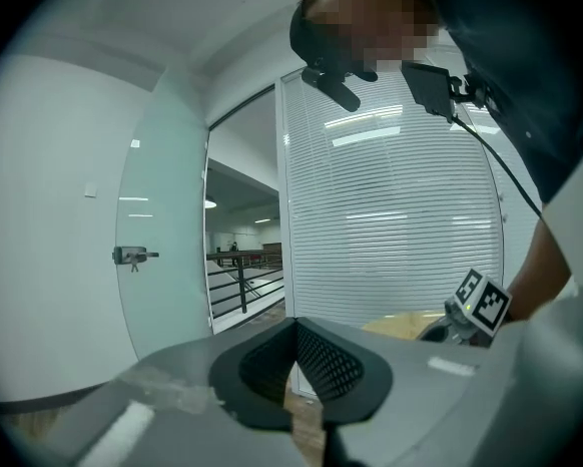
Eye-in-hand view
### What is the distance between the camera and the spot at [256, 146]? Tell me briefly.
92.4 inches or so.

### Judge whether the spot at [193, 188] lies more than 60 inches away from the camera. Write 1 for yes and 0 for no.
0

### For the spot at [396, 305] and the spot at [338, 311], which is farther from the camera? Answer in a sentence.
The spot at [338, 311] sits farther back.

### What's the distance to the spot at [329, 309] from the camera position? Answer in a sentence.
It's about 27.8 inches away.

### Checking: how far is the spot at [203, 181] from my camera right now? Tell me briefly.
Roughly 50.4 inches from the viewpoint.

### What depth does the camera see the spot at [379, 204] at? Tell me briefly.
Roughly 25.1 inches from the viewpoint.

